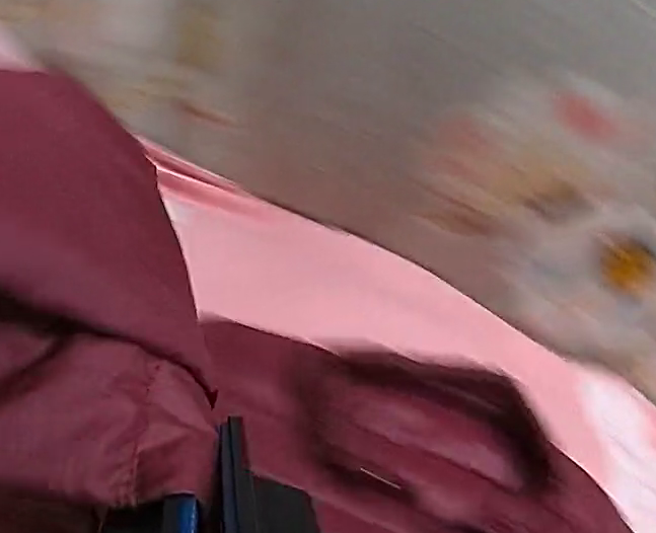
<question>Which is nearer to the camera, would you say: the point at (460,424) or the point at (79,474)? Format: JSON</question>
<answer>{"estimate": "point at (79,474)"}</answer>
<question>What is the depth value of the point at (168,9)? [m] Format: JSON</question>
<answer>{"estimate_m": 0.480}</answer>
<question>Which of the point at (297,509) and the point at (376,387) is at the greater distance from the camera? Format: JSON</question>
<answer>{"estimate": "point at (376,387)"}</answer>
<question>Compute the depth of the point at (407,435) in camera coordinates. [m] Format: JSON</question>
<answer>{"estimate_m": 0.471}</answer>
